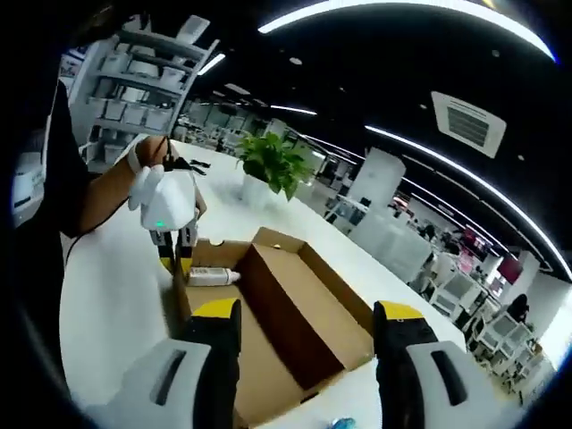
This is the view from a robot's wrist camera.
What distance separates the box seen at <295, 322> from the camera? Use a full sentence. From the viewpoint of this photo, the box seen at <295, 322> is 26.3cm away.
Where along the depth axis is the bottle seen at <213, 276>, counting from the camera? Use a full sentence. From the viewpoint of this photo, the bottle seen at <213, 276> is 31.4cm away.
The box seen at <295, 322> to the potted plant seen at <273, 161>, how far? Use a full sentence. The Euclidean distance from the box seen at <295, 322> to the potted plant seen at <273, 161> measures 62.4cm.
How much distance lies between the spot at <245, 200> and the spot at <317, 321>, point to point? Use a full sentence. As the crow flies, the spot at <245, 200> to the spot at <317, 321> is 64.9cm.
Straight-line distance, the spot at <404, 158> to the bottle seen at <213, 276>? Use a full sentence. The real-world distance between the spot at <404, 158> and the bottle seen at <213, 276> is approximately 586.7cm.
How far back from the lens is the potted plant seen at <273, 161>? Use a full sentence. In camera coordinates, the potted plant seen at <273, 161> has a depth of 73.6cm.
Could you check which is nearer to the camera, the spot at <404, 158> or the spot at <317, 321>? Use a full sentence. Of the spot at <404, 158> and the spot at <317, 321>, the one in front from the camera's view is the spot at <317, 321>.
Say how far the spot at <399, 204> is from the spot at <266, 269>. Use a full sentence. The actual distance between the spot at <399, 204> and the spot at <266, 269> is close to 554.7cm.
